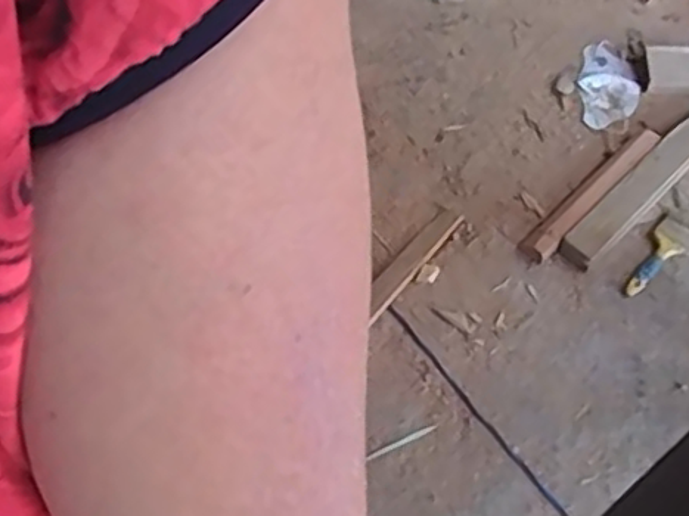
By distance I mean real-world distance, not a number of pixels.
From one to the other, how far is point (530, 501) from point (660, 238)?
544mm

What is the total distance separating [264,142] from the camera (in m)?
0.158

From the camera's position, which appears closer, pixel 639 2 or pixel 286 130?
pixel 286 130

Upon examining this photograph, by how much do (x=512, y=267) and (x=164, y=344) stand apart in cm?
132.8

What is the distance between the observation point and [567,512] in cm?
118.2

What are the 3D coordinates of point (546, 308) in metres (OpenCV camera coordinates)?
(0.336, 0.085, 1.402)

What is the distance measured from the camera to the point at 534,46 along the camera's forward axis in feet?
6.018

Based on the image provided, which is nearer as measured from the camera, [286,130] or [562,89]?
[286,130]

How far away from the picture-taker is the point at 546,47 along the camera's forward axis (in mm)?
1823

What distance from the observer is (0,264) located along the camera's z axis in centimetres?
15.3

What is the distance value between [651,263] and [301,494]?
4.432 ft

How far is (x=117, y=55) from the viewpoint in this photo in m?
0.129

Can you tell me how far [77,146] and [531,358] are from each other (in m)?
1.257

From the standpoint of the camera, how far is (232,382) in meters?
0.174

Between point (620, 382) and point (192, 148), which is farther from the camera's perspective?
point (620, 382)

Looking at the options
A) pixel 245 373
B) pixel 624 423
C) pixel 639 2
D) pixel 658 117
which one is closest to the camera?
pixel 245 373

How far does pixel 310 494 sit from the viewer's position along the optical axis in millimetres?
194

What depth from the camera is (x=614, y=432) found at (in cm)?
125.7

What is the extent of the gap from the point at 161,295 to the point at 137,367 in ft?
0.056

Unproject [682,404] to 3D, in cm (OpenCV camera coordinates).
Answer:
(51.1, 22.2, 126.8)

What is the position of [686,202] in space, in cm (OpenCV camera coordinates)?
(61.3, -9.9, 150.0)

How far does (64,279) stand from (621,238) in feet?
4.680

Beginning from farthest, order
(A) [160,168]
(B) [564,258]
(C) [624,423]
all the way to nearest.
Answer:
(B) [564,258] → (C) [624,423] → (A) [160,168]
